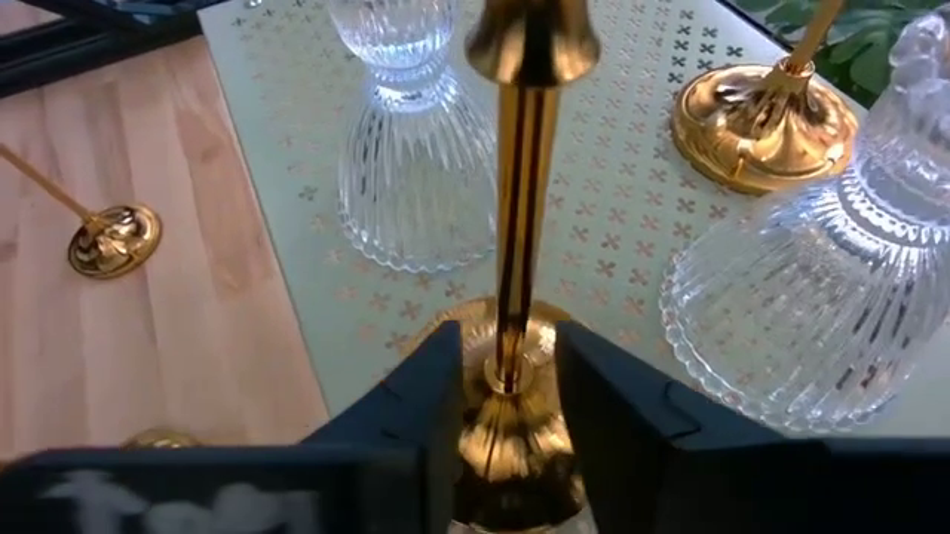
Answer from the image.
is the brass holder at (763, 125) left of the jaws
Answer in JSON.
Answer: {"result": false}
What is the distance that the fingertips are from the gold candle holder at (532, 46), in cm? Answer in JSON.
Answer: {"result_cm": 7.1}
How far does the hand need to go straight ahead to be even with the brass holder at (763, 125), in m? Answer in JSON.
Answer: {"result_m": 0.086}
